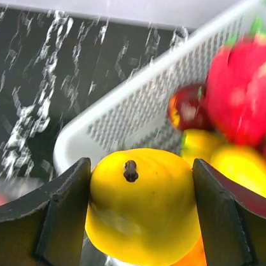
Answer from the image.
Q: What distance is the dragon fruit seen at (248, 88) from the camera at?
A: The camera is 228 mm from the dragon fruit seen at (248, 88).
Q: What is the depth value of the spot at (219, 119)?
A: 258 mm, roughly.
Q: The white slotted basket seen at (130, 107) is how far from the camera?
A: It's 326 mm away.
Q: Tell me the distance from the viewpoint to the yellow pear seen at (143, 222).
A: 115 mm, roughly.
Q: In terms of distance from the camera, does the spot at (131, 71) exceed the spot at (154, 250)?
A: Yes
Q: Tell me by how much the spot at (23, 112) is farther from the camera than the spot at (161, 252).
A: Approximately 301 mm.
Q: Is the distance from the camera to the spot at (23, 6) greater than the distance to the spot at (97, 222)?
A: Yes
